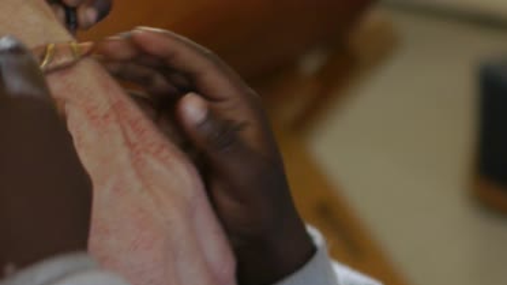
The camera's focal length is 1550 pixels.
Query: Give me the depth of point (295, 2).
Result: 4.9 feet
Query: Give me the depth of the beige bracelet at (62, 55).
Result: 4.0 feet
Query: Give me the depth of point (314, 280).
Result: 4.6 feet
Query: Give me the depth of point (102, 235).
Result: 4.0 feet
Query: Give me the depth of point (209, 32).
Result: 4.5 feet
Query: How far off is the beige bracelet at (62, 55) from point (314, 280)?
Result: 1.1 feet
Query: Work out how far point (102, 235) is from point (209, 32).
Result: 0.8 feet
